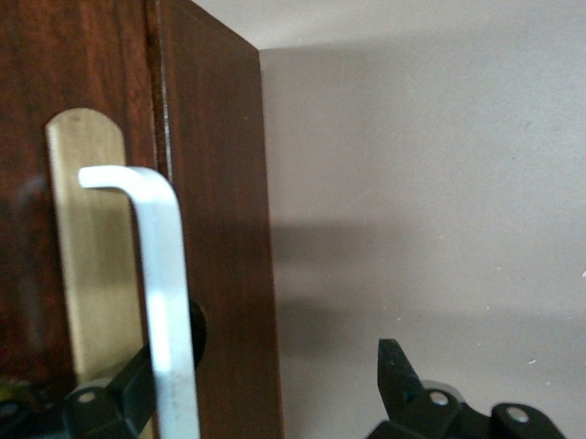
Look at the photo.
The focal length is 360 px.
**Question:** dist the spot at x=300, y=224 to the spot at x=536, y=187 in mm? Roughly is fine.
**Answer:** 150

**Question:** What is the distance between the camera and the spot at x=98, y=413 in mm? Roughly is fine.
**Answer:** 98

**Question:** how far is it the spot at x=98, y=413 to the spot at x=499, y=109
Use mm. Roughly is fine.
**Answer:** 238

